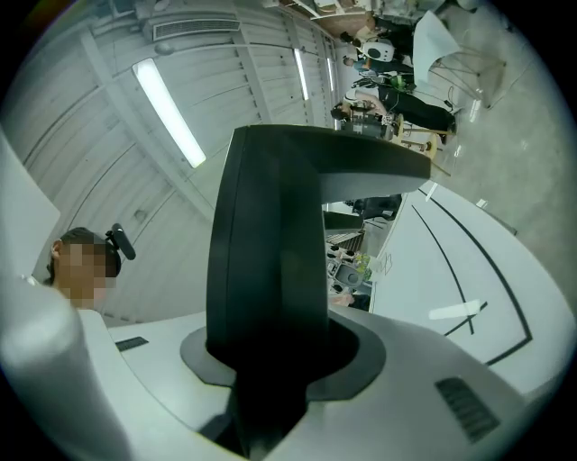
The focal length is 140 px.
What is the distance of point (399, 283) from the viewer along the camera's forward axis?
0.387 metres

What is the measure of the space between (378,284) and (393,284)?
18.2 centimetres

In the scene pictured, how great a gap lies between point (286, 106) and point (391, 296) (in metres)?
3.802

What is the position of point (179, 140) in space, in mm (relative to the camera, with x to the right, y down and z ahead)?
(-1009, -890, 944)

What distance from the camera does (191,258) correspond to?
1.826 m

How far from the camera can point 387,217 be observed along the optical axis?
1.923 m

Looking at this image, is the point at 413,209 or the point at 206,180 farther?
the point at 206,180

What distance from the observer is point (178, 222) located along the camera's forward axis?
60.22 inches

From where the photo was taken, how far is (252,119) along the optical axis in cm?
194.3

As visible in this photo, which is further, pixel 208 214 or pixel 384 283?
pixel 208 214

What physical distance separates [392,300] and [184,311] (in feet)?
9.226

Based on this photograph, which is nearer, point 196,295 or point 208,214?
point 208,214

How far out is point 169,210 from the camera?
1378mm

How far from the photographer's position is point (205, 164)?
62.67 inches

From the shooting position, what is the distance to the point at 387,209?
183.0 cm

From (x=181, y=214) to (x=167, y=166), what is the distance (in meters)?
0.665

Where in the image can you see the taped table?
[469,270]

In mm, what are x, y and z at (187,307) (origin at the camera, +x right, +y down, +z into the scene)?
(-1713, 1287, 1904)
